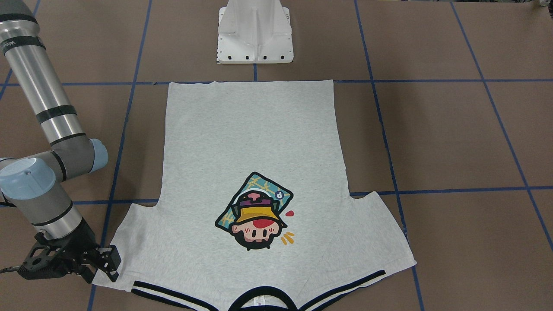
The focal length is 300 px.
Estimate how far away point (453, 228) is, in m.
0.820
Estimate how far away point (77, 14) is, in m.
1.089
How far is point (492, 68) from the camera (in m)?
1.073
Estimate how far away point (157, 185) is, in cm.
83.8
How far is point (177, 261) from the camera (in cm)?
75.4
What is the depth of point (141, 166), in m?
0.855
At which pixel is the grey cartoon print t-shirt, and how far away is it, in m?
(255, 208), 0.816 m
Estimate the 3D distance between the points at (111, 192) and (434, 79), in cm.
109.5
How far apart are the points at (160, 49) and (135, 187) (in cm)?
50.4
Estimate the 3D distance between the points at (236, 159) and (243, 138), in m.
0.072
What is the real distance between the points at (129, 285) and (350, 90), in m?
0.856
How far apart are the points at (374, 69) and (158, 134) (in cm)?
75.7
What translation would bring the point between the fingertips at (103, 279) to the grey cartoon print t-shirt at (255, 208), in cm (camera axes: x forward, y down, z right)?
10.4, -15.1, 35.4
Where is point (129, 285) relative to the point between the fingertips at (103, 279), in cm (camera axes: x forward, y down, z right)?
0.9, 1.8, 5.9
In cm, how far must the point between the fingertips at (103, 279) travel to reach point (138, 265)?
7.8
